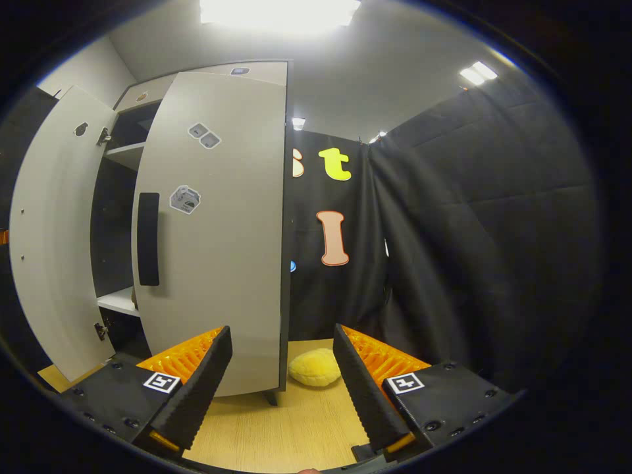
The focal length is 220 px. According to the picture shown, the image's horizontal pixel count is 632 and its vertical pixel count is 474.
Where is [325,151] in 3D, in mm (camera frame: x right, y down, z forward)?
(80, -637, 1288)

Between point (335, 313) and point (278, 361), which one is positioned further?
point (335, 313)

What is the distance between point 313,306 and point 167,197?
39.24 inches

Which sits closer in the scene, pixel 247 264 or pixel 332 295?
pixel 247 264

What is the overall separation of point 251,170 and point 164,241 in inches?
8.00

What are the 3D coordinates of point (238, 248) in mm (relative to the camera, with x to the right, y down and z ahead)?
(-130, 22, 339)

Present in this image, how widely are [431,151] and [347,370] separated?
1.10 meters

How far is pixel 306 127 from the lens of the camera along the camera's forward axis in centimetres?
133.1

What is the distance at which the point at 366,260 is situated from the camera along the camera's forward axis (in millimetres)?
1204

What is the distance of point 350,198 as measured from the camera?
126.6 centimetres

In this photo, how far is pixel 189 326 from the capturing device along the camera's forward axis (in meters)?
0.29

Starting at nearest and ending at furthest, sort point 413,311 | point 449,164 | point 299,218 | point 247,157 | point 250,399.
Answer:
point 247,157
point 250,399
point 449,164
point 413,311
point 299,218

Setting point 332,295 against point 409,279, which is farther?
point 332,295

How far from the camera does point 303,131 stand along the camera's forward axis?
1266mm

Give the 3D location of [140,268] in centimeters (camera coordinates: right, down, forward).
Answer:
(-26.5, 5.5, 23.7)

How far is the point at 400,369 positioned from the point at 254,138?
0.42 m

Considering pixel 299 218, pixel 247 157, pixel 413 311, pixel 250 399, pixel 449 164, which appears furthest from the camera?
pixel 299 218

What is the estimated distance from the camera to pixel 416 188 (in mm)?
981

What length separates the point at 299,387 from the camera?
0.53 m

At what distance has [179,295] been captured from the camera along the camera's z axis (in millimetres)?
290

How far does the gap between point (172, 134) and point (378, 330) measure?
1.38 m

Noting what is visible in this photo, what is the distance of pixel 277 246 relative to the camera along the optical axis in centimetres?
36.7

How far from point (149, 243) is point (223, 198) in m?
0.15
